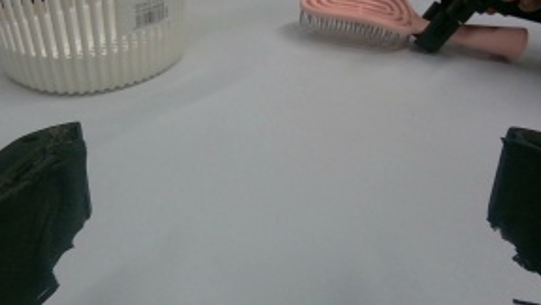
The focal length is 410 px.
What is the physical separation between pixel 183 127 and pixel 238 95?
2.36 inches

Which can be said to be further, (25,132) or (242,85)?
(242,85)

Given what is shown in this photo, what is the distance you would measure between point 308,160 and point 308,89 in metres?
0.10

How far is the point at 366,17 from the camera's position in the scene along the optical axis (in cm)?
40.6

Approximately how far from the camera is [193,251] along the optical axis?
193mm

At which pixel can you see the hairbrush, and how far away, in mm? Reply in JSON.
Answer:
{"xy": [360, 4], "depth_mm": 422}

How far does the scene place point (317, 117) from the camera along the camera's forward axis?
0.30 metres

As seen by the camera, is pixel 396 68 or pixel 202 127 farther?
pixel 396 68

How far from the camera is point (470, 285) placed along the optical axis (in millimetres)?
196

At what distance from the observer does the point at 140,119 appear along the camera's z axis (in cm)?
27.4

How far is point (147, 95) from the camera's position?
0.30 meters

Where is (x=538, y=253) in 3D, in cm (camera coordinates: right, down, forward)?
(5.2, 1.9, 8.3)

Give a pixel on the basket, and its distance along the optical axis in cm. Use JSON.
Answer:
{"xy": [72, 2], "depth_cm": 24.4}

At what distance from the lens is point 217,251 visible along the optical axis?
0.638ft

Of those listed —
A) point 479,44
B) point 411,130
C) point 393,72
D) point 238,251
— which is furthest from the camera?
point 479,44

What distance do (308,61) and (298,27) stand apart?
3.47 inches

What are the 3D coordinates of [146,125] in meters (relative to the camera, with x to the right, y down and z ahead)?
(-0.083, -0.018, 0.269)

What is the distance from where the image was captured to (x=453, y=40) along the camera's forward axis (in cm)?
41.6

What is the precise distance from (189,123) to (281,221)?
0.337 ft
